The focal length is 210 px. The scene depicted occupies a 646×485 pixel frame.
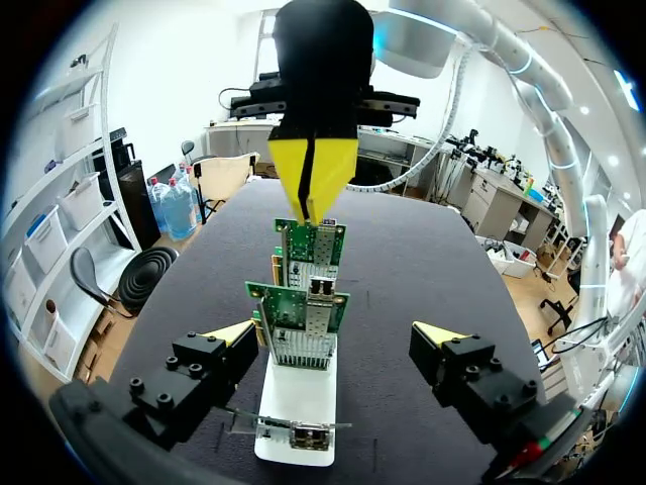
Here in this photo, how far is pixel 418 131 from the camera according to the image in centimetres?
240.7

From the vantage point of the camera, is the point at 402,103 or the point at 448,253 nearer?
the point at 402,103

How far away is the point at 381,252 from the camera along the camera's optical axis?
0.41 meters

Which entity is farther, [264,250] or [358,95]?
[264,250]

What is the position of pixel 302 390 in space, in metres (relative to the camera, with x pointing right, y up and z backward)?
(-0.032, -0.152, -0.187)

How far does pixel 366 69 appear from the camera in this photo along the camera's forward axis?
4.30 inches

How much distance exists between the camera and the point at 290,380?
0.636 feet

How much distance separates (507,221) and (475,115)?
5.202 ft

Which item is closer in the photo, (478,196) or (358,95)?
(358,95)

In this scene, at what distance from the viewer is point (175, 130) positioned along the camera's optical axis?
1562 millimetres

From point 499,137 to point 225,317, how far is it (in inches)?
132.16

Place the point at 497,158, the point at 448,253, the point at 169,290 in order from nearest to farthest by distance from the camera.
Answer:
the point at 169,290 < the point at 448,253 < the point at 497,158

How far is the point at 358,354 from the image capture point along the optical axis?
240 mm

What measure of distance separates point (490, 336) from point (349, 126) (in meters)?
0.37

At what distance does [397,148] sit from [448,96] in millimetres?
1137

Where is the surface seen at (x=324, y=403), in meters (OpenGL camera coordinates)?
(-0.009, -0.164, -0.179)

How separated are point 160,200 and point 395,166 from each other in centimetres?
263.9

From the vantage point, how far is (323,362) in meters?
0.19

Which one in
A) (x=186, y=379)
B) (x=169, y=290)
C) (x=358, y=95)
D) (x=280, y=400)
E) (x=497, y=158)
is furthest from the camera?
(x=497, y=158)

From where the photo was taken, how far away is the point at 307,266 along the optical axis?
8.30 inches

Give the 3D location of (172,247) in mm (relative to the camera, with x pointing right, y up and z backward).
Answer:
(-1307, 0, -1368)

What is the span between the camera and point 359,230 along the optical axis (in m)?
0.46

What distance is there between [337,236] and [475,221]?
78.20 inches
